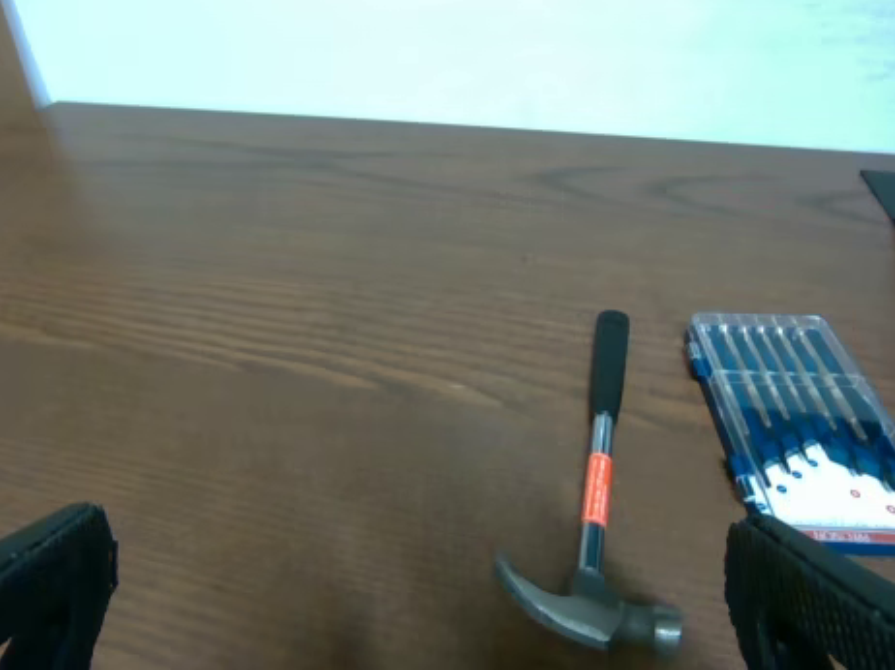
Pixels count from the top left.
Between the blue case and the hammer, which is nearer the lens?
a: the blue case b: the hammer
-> b
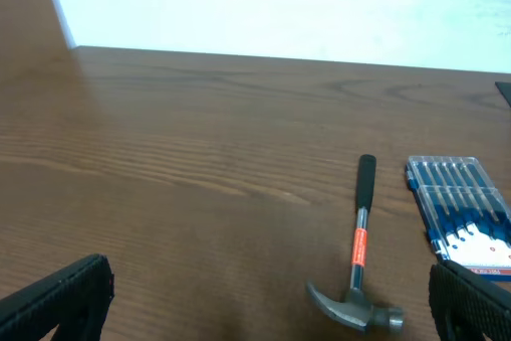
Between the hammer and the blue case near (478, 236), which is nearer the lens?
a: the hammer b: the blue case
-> a
